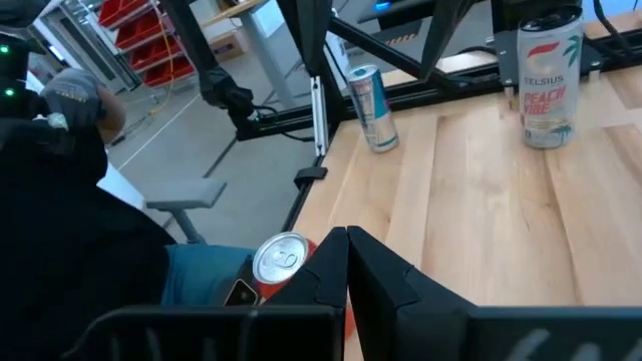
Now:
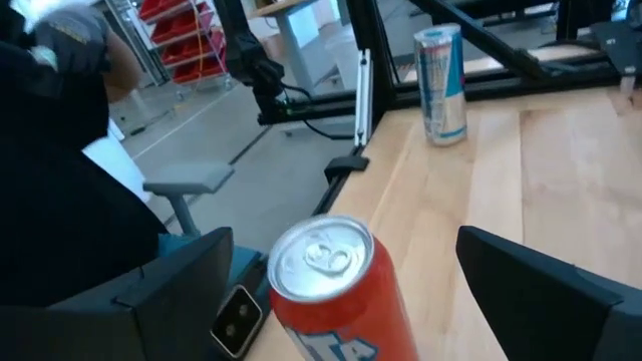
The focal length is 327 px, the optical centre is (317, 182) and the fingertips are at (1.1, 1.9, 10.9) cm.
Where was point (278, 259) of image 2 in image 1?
[258, 262]
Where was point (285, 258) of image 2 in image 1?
[262, 261]
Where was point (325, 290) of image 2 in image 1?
[283, 276]
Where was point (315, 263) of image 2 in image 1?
[277, 262]
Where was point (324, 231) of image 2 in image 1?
[283, 242]
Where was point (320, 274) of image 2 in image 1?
[280, 268]
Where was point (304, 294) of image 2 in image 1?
[273, 279]
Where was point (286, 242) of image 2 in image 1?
[262, 250]
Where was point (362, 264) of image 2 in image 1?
[302, 259]
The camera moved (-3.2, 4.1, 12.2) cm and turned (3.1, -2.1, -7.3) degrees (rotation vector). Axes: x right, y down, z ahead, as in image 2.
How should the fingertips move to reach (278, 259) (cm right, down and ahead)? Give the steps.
Same point in image 1: (258, 262)
Lens distortion: small, but the parallax is too slight for a reliable depth
Depth by eye ≈ 16.2 cm
Right of the camera = (x - centre x) × depth / focal length = (278 - 317) × 16.2 / 327 = -1.9 cm
Down from the camera = (y - centre y) × depth / focal length = (259 - 182) × 16.2 / 327 = 3.8 cm
Offset = (right, down, depth) - fingertips = (-1.9, 3.8, 16.2) - (1.1, 1.9, 10.9) = (-3.0, 1.9, 5.3) cm
Is that point where the fingertips would close? no
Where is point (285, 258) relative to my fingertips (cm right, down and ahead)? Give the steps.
Same point in image 1: (262, 261)
Lens distortion: small, but the parallax is too slight for a reliable depth
Depth by eye ≈ 16.2 cm
Right of the camera = (x - centre x) × depth / focal length = (285 - 317) × 16.2 / 327 = -1.6 cm
Down from the camera = (y - centre y) × depth / focal length = (258 - 182) × 16.2 / 327 = 3.8 cm
Offset = (right, down, depth) - fingertips = (-1.6, 3.8, 16.2) - (1.1, 1.9, 10.9) = (-2.7, 1.9, 5.3) cm
Is that point where the fingertips would close? no
